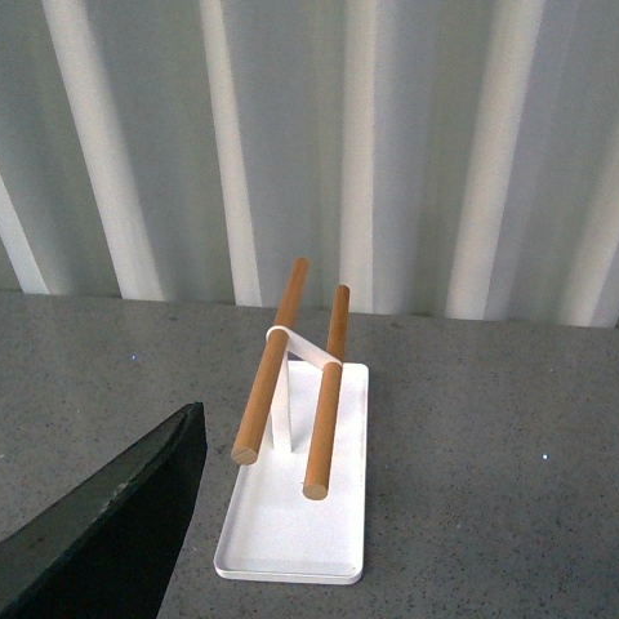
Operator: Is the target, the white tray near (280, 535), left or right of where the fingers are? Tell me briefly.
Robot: Looks like left.
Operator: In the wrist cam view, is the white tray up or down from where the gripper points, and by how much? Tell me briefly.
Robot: Target offset 27.3 cm down.
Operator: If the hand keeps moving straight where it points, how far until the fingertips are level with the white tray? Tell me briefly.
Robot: 17.9 cm or so.
